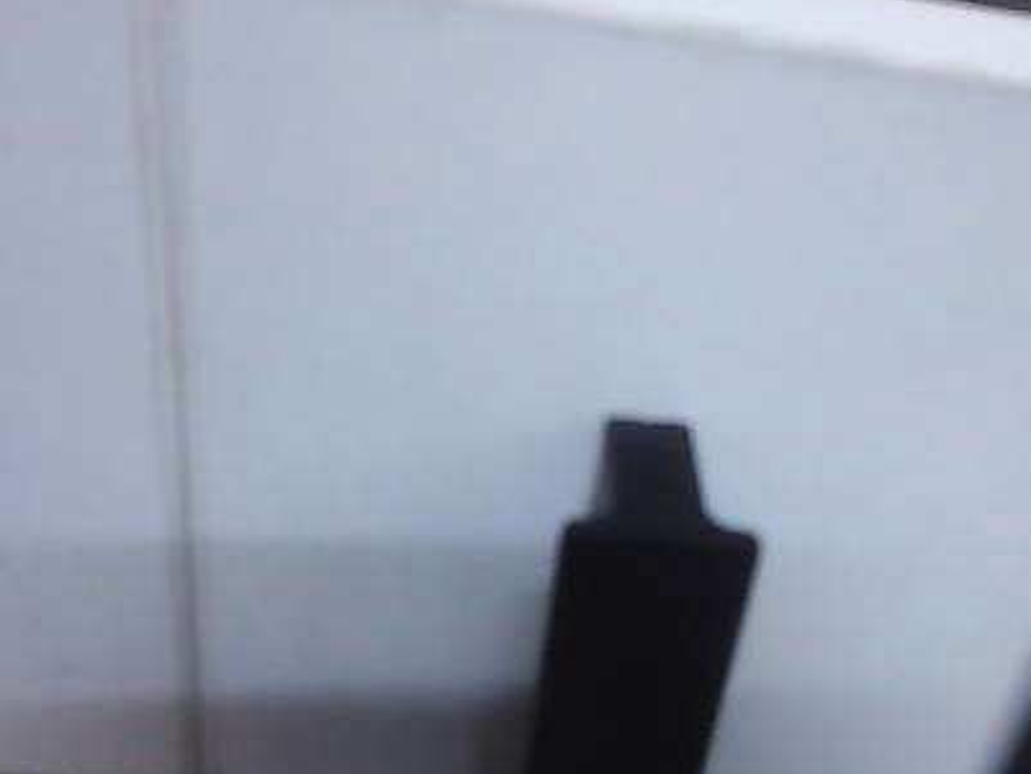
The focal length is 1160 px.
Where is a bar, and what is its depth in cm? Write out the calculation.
Location: (638, 667)
Edges: (531, 727), (705, 762)
Size in the image = sqrt((705 - 531)^2 + (762 - 727)^2) = 177 px
Real size ≈ 1.3 cm
Distance = focal length * real size / size in the image = 1160 * 1.3 / 177 = 8.5 cm
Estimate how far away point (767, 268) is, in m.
0.080
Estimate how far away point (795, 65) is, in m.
0.072
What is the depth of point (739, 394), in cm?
8.5
